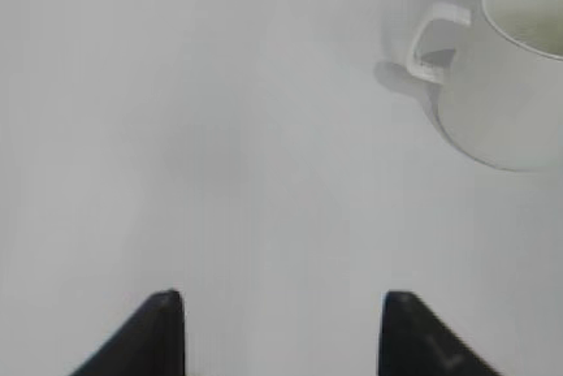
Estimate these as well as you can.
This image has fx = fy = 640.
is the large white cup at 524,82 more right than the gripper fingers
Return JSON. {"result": true}
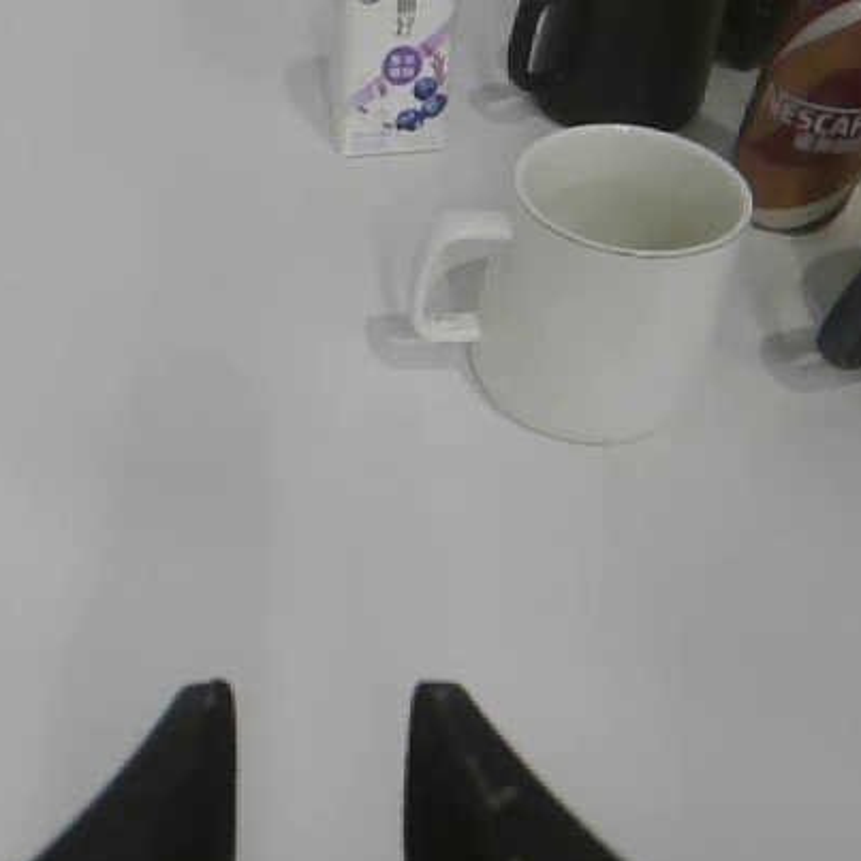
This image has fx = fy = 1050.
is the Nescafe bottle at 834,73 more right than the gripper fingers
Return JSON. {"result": true}
